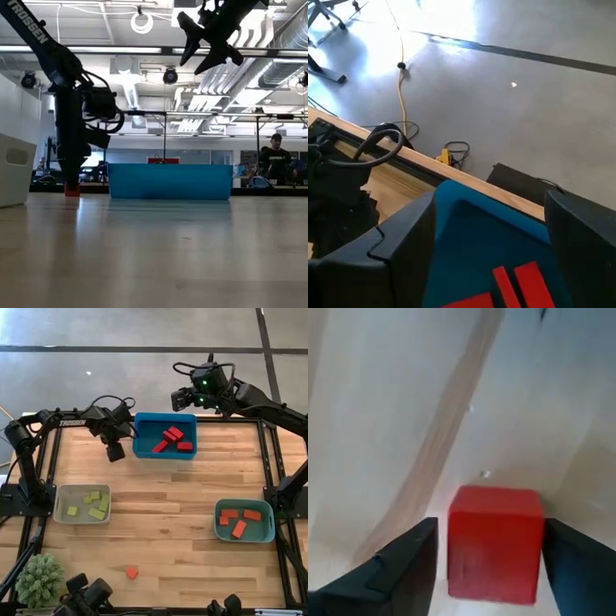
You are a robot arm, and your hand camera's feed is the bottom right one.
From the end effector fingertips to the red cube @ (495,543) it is 1.7 centimetres.
